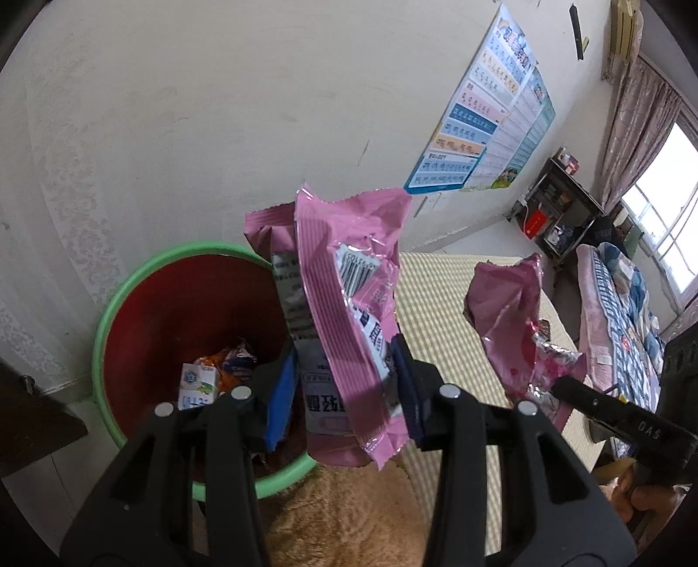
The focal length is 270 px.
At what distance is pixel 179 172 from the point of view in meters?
0.277

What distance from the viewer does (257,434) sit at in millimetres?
64

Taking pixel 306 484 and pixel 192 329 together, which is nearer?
pixel 306 484

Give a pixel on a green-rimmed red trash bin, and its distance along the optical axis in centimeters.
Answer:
(131,284), 20.3 centimeters

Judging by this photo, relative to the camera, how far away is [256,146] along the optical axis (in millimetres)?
325

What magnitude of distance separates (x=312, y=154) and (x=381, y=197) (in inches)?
13.03

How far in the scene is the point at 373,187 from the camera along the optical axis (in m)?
0.579

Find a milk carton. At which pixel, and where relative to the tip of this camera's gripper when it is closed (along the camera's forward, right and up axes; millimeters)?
[199,386], offset (175, -201, -118)

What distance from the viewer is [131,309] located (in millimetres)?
210

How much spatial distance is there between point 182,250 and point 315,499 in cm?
25.9

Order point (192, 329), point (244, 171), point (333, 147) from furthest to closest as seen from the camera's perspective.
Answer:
1. point (333, 147)
2. point (244, 171)
3. point (192, 329)

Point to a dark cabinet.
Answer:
(31,419)

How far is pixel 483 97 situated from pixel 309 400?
763 mm

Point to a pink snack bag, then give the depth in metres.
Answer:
[345, 297], 0.090 metres

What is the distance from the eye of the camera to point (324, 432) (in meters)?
0.104

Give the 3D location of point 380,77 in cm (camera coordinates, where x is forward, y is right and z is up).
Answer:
(34.0, 5.4, 31.4)

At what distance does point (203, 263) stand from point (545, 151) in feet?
7.032

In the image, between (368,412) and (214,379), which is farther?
(214,379)

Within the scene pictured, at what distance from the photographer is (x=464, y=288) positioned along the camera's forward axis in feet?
1.377

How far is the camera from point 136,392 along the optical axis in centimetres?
20.8

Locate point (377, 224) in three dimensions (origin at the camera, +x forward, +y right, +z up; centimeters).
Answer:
(11.1, 1.3, 2.1)
